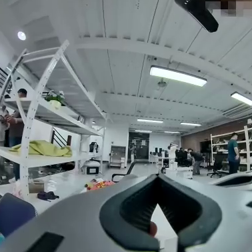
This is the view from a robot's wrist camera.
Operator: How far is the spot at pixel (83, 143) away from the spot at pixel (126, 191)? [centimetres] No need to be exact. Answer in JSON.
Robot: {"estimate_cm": 189}
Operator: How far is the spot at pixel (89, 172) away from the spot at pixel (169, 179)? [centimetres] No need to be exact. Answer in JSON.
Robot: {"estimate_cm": 156}
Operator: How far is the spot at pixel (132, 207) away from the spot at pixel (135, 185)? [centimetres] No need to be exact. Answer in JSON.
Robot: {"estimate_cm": 2}
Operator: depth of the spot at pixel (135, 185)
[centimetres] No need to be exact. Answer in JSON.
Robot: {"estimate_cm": 8}
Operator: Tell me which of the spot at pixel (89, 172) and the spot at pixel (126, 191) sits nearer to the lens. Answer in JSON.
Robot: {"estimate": "spot at pixel (126, 191)"}
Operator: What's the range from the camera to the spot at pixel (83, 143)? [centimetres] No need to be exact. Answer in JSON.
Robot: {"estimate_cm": 179}
